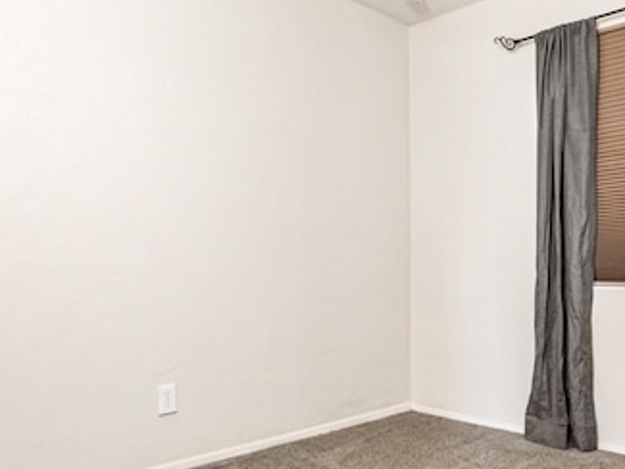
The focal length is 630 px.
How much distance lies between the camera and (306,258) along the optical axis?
10.9 ft

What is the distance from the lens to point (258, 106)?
3.14 metres

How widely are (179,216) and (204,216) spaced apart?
126 millimetres

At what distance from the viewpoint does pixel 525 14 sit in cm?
327

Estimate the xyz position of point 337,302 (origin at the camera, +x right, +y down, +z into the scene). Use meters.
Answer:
(0.14, 0.38, 3.43)

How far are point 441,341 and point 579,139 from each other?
1394 mm

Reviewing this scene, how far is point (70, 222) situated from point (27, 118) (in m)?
0.41

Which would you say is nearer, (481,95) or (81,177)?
(81,177)

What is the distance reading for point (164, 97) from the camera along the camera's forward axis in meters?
2.82

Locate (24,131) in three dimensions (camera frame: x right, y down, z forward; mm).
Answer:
(-1049, -374, 2439)

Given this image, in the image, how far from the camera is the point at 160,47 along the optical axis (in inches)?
111

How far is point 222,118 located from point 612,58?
188cm

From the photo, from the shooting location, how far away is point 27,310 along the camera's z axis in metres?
2.42

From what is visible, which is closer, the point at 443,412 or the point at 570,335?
the point at 570,335

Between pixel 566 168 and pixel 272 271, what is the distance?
1532 mm

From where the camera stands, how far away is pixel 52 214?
2494mm

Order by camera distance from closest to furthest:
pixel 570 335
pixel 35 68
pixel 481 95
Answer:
pixel 35 68
pixel 570 335
pixel 481 95

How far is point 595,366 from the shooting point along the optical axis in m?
2.90

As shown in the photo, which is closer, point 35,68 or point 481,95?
point 35,68

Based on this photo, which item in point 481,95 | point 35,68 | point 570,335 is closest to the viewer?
point 35,68

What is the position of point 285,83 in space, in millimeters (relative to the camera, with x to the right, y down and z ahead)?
(-126, -763, 3254)

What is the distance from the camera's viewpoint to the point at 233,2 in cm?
306

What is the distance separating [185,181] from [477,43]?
182 centimetres
